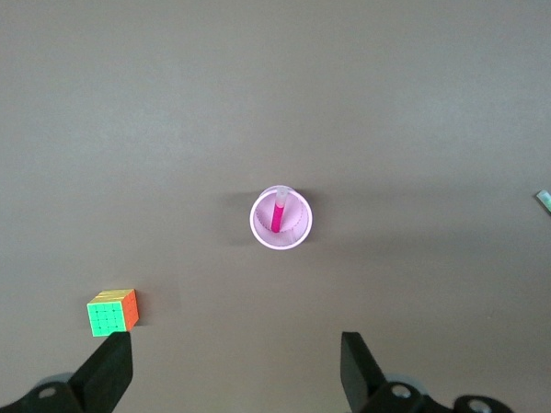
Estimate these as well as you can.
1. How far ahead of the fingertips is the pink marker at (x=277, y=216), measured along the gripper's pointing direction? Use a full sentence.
The axial distance from the jaws to the pink marker at (x=277, y=216) is 406 mm.
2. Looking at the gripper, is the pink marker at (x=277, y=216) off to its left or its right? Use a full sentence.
To grasp the pink marker at (x=277, y=216), the jaws have to slide right.
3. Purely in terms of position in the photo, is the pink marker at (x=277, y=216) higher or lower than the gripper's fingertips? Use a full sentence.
In the photo, the pink marker at (x=277, y=216) appears higher than the gripper's fingertips.
